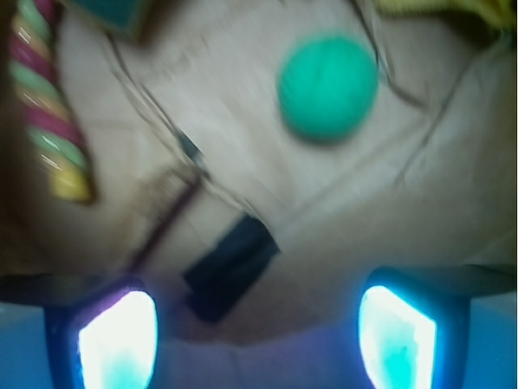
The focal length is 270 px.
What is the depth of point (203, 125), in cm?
13.0
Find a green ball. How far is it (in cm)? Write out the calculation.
Location: (328, 81)
Edges: (289, 126), (364, 51)
Span in the image = √((364 − 289)² + (126 − 51)²) = 106 px
Actual span ≈ 3.9 cm
Distance = focal length × actual span ÷ span in the image = 270 × 3.9 ÷ 106 = 9.9 cm
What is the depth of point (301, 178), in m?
0.134
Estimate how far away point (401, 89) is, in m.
0.125
